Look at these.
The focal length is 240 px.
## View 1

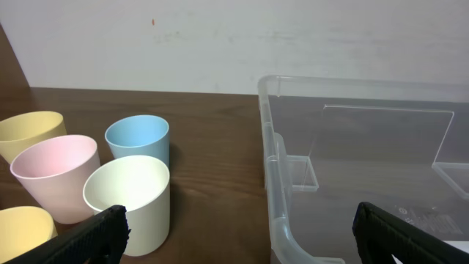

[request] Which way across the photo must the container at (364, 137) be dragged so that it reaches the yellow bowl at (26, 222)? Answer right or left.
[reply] Left.
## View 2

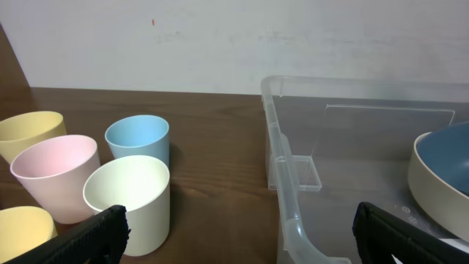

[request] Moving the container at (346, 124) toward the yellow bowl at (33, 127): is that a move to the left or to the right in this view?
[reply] Left.
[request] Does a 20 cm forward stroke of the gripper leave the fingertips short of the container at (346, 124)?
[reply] Yep.
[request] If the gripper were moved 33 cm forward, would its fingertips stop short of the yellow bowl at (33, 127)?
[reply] Nope.
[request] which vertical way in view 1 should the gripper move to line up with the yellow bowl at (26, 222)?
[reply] Down.
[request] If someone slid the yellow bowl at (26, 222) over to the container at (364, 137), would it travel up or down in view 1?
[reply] Up.
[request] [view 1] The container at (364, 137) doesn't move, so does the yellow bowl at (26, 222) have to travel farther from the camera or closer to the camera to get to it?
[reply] Farther.
